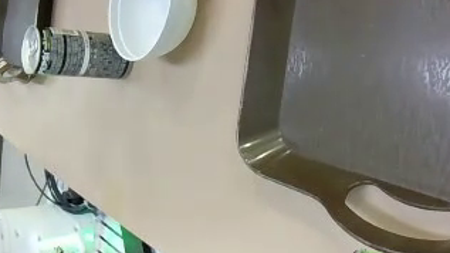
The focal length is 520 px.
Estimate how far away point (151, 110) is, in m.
0.549
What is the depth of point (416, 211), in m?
0.296
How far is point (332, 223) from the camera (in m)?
0.354
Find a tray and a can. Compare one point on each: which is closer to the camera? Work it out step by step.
Tray: pixel (447, 36), depth ≈ 28.1 cm
Can: pixel (50, 51), depth ≈ 51.4 cm
Comparison: 28.1 < 51.4
Closer: tray
